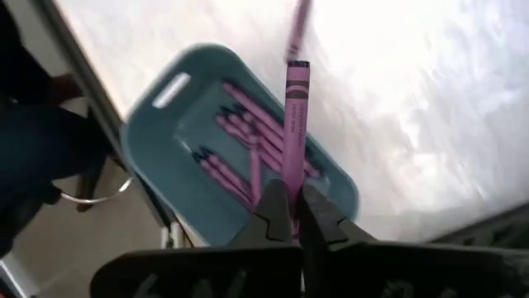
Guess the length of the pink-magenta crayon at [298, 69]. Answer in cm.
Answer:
approx. 4.8 centimetres
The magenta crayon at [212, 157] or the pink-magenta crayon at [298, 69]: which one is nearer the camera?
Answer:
the pink-magenta crayon
